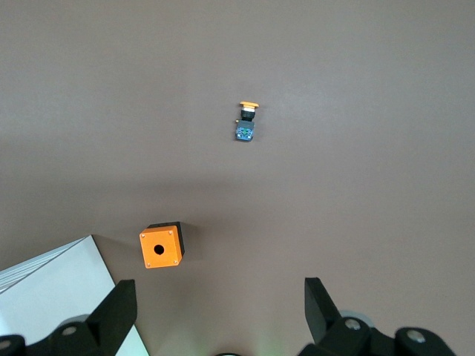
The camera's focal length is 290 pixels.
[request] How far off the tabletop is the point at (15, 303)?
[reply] about 0.246 meters
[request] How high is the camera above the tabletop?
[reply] about 0.621 meters
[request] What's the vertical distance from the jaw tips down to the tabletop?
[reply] about 0.470 meters
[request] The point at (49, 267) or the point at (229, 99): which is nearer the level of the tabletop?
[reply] the point at (229, 99)
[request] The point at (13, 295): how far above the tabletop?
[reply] about 0.243 meters
